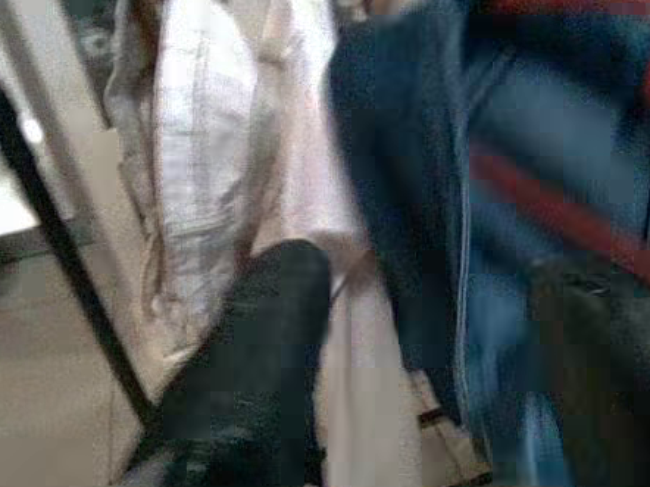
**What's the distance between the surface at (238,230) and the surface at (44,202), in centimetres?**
roughly 22.1 cm

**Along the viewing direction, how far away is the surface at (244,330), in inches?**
roughly 2.9 in

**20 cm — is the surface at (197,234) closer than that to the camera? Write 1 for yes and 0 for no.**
0

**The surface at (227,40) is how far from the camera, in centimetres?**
roughly 45.3 cm

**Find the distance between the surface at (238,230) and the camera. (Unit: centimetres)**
roughly 49.8 cm

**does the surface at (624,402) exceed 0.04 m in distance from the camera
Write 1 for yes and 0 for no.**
1

